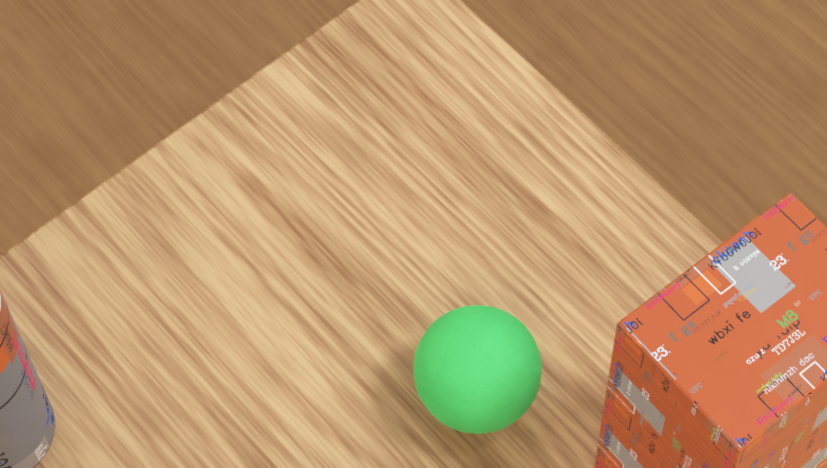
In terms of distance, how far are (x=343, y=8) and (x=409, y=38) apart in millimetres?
802

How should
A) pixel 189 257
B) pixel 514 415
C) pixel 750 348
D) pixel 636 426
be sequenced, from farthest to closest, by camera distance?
pixel 189 257 → pixel 514 415 → pixel 636 426 → pixel 750 348

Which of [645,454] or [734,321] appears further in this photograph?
[645,454]

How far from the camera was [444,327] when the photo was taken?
871 mm

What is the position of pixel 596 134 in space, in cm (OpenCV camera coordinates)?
(8.9, -4.9, 97.6)

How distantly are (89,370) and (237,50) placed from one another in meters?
0.887

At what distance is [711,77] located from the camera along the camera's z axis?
1.755 metres

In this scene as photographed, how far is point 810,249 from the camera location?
752 mm

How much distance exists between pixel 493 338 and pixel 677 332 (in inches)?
5.54

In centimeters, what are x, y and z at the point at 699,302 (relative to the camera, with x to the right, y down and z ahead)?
(10.6, 2.5, 74.2)

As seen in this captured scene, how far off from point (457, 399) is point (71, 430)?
18.0 cm

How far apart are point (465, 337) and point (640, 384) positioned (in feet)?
0.404

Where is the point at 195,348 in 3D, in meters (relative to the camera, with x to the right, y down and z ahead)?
(-0.100, 0.053, 0.925)

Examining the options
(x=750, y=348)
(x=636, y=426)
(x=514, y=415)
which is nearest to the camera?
(x=750, y=348)

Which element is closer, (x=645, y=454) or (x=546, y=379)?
(x=645, y=454)

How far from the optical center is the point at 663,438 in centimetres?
77.1

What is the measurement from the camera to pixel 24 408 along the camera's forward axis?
852 millimetres

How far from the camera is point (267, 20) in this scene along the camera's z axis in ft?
5.880

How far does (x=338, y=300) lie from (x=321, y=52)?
13.9cm

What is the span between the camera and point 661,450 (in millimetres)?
781

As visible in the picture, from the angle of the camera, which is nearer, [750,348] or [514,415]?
[750,348]

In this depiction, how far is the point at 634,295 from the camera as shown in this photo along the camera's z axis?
3.062 ft

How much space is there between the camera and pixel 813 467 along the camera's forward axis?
0.827 m
